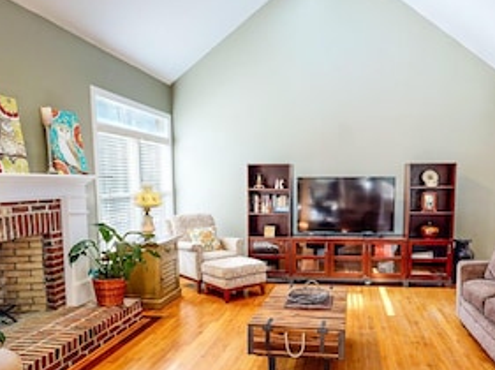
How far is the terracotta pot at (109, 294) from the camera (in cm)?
377.0
